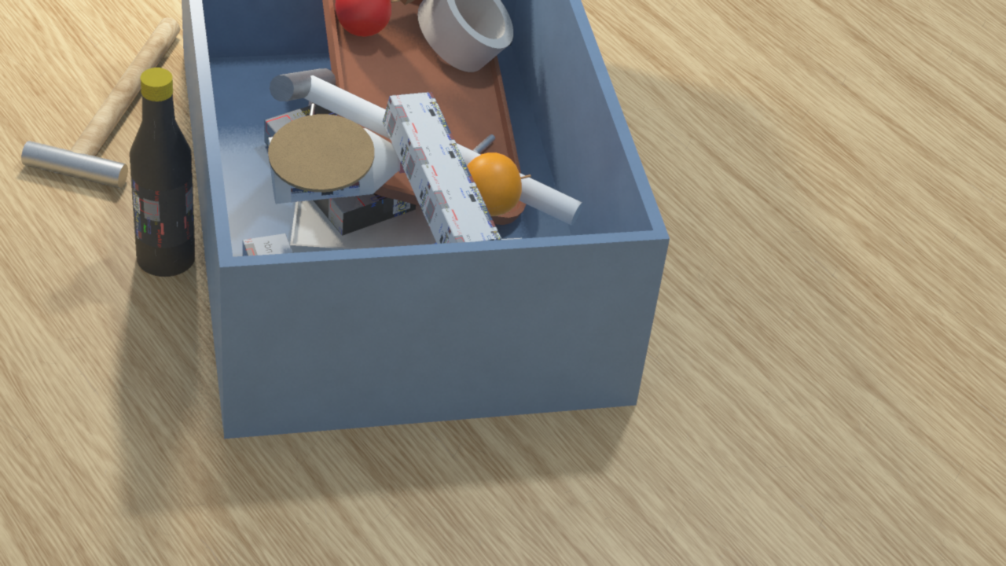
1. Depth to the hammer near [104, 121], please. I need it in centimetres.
201 cm.
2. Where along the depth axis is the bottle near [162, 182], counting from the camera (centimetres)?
179 cm.
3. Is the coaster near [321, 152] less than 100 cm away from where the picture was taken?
Nope.
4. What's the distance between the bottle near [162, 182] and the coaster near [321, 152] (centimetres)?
16 cm.
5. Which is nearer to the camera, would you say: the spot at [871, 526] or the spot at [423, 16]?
The spot at [871, 526].
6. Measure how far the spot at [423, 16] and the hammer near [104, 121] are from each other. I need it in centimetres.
37 cm.
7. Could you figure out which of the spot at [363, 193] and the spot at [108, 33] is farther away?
The spot at [108, 33].
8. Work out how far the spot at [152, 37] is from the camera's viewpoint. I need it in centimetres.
212 cm.
